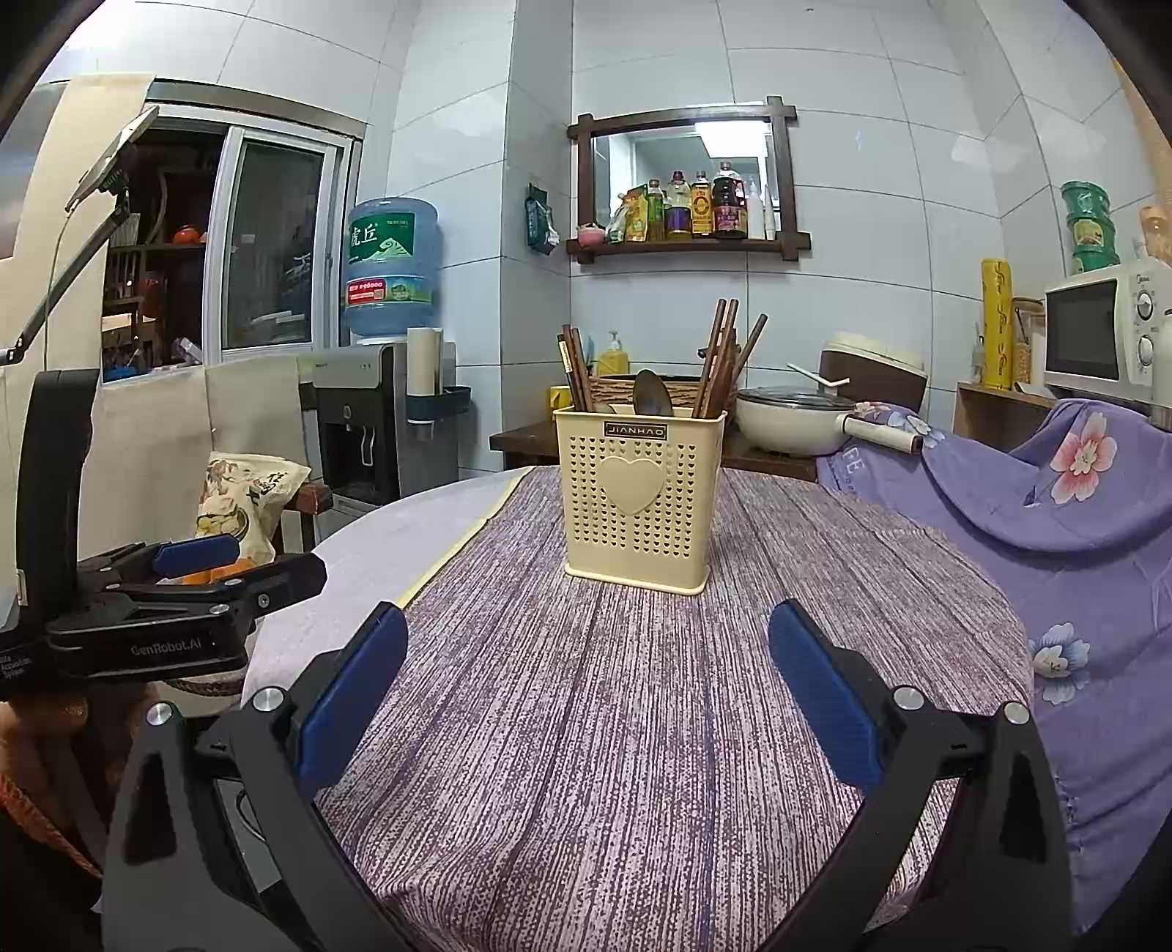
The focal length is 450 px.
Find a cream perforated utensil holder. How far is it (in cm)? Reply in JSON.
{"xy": [636, 477], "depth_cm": 37.3}
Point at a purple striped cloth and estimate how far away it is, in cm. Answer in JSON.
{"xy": [579, 764], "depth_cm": 20.3}
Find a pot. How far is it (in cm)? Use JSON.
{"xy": [775, 418], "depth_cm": 87.5}
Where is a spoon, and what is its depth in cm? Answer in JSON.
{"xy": [653, 401], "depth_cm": 40.6}
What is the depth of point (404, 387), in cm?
104.7
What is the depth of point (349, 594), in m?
0.37
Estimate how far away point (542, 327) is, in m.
1.33
